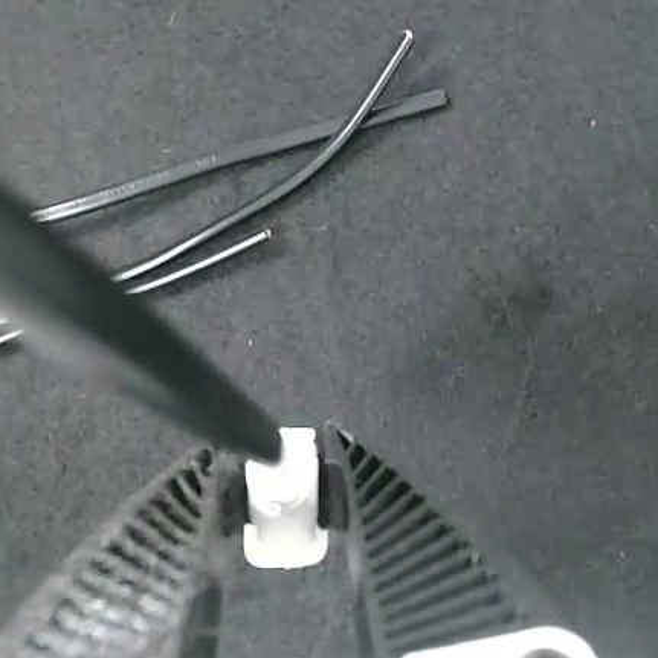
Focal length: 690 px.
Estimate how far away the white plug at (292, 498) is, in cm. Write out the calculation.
Real size ~ 1.2 cm
Edges: (248, 498), (318, 498)
Apparent size = 318 - 248 = 70 px
Depth = focal length * real size / apparent size = 690 * 1.2 / 70 = 11.8 cm
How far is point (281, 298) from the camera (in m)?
0.192
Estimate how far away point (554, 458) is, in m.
0.173
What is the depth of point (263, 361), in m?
0.191
